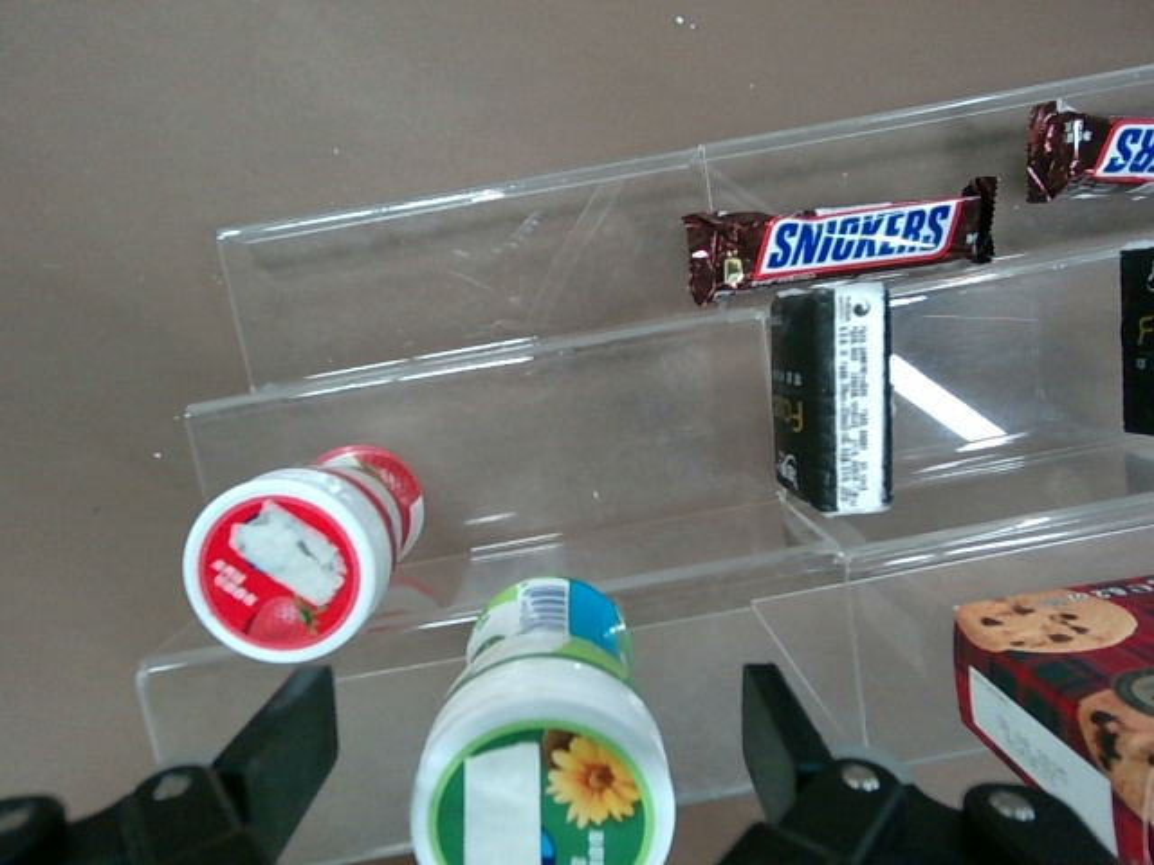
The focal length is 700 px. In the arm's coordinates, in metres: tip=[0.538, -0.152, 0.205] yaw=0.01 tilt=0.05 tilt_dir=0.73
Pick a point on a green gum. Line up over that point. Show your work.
Green gum: at (545, 766)
Spot straight below the gripper: (541, 672)
Gap right in the picture ~ 0.001 m
Gap up in the picture ~ -0.011 m
Picture right, in the arm's axes = (cos(yaw), sin(yaw)) = (cos(0.01), sin(0.01)) = (1.000, 0.010)
Picture up, in the arm's axes = (-sin(yaw), cos(yaw)) = (-0.010, 1.000)
Move = gap right * picture right + gap up * picture up = 0.001 * (1.000, 0.010) + (-0.011) * (-0.010, 1.000) = (0.001, -0.011) m
Goal = tip + move = (0.538, -0.152) + (0.001, -0.011) = (0.539, -0.163) m
Distance to move = sqrt(0.001**2 + (-0.011)**2) = 0.011 m
Already lined up (within 0.02 m)? 0.011 < 0.02, so yes
